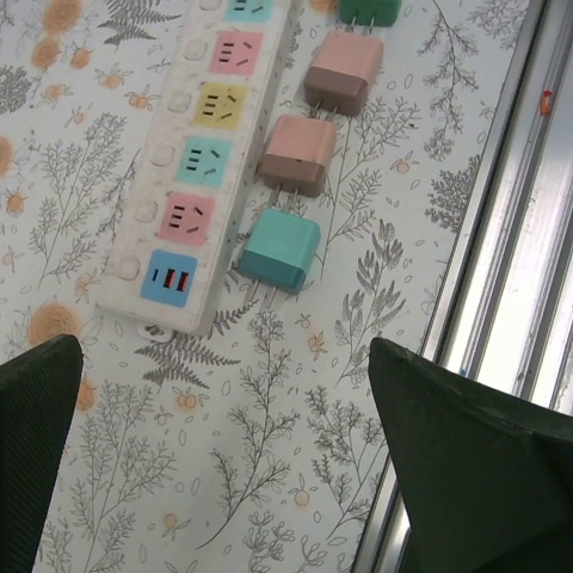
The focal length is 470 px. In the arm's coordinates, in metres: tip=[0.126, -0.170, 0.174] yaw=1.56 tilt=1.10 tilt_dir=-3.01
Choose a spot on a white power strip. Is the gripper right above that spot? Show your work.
White power strip: pixel (168, 262)
Spot straight below the gripper: (296, 368)
Error right in the image ≈ -0.078 m
Error up in the image ≈ 0.069 m
Image right, in the arm's axes = (cos(yaw), sin(yaw)) = (cos(1.56), sin(1.56)) = (0.011, 1.000)
Image up, in the arm's axes = (-sin(yaw), cos(yaw)) = (-1.000, 0.011)
Move = error right · image right + error up · image up = -0.078 · (0.011, 1.000) + 0.069 · (-1.000, 0.011) = (-0.070, -0.077) m
New position = tip + move = (0.126, -0.170) + (-0.070, -0.077) = (0.056, -0.247) m
Distance to move = √((-0.070)² + (-0.077)²) = 0.104 m
Lined up (within 0.02 m)? 0.104 ≥ 0.02, so no
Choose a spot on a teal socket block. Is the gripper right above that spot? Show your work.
Teal socket block: pixel (279, 250)
Spot straight below the gripper: (296, 368)
Error right in the image ≈ -0.004 m
Error up in the image ≈ 0.073 m
Image right, in the arm's axes = (cos(yaw), sin(yaw)) = (cos(1.56), sin(1.56)) = (0.011, 1.000)
Image up, in the arm's axes = (-sin(yaw), cos(yaw)) = (-1.000, 0.011)
Move = error right · image right + error up · image up = -0.004 · (0.011, 1.000) + 0.073 · (-1.000, 0.011) = (-0.073, -0.003) m
New position = tip + move = (0.126, -0.170) + (-0.073, -0.003) = (0.053, -0.173) m
Distance to move = √((-0.073)² + (-0.003)²) = 0.073 m
Lined up (within 0.02 m)? 0.073 ≥ 0.02, so no
